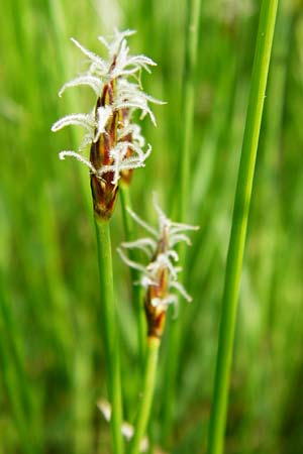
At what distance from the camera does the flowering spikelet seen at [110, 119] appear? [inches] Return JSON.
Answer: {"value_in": 3}
